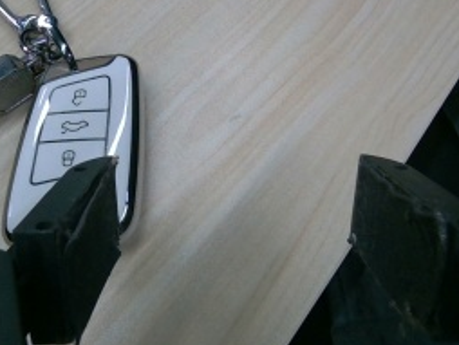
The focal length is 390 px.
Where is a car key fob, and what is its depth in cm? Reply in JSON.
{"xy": [82, 125], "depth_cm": 12.5}
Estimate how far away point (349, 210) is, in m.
0.133
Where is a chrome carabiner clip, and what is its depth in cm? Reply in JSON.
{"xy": [44, 46], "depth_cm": 14.5}
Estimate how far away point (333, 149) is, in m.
0.142
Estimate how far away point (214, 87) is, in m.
0.150
